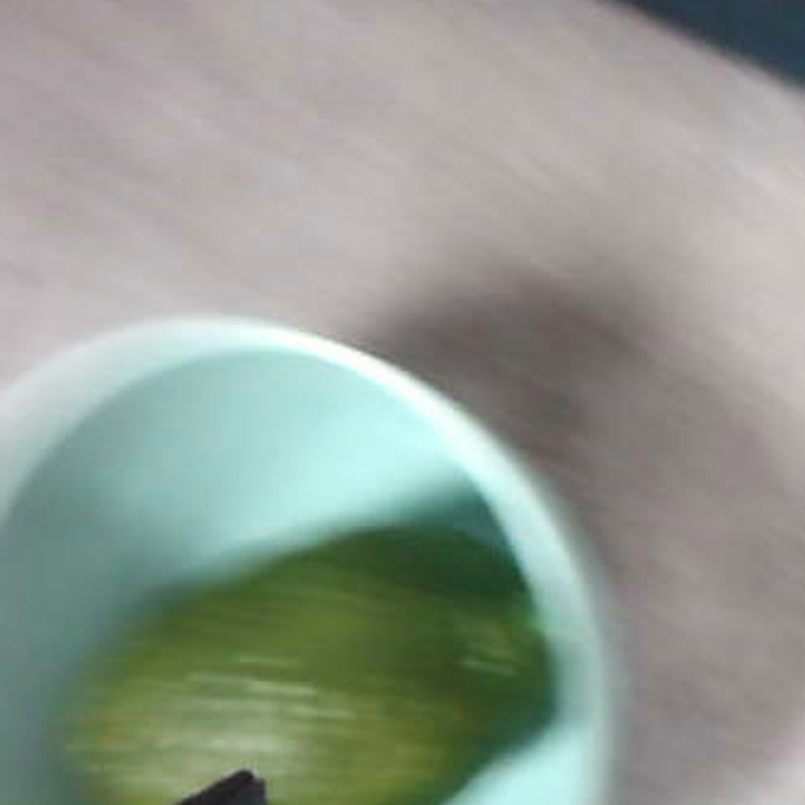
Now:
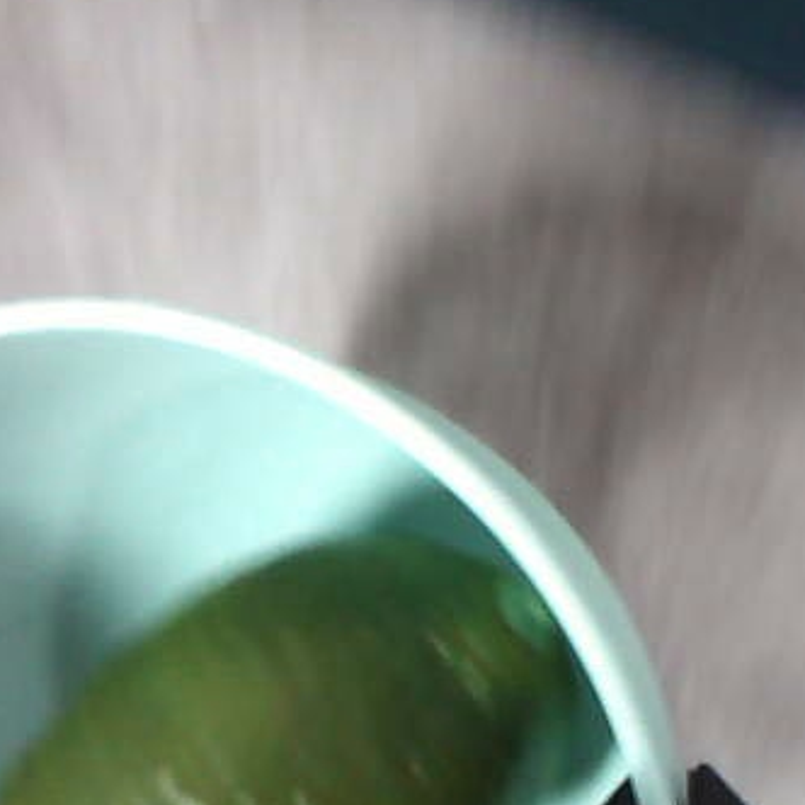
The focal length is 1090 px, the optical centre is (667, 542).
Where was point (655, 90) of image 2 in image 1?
[730, 40]
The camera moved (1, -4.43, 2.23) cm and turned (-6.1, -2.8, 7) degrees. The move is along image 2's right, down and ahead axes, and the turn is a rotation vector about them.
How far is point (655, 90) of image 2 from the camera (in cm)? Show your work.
Same point in image 1: (730, 40)
Lens distortion: small
Without the rotation = (730, 40) rotated by (6.1, 2.8, -7) degrees = (716, -118)
Disparity in y = -118 − 90 = -208 px
Pixels from centre = -118 − 542 = -660 px
Depth = (focal length × move down − pixels from centre × move ahead) / disparity = (1090 × (-4.43) − (-660) × 2.23) / (-208) = (-4828.7 − (-1471.8)) / (-208) = -3356.9 / (-208) = 16.1 cm
